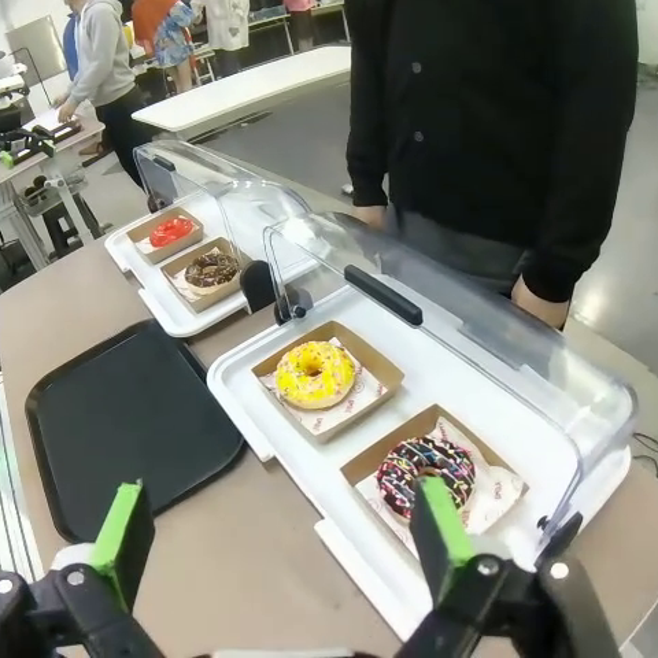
Does the yellow donut measure less than 20 cm from side to side?
A: Yes
B: No
Answer: A
Let me know the depth of the tray @ (443, 380).
A: 28.0 cm
B: 55.7 cm
Answer: B
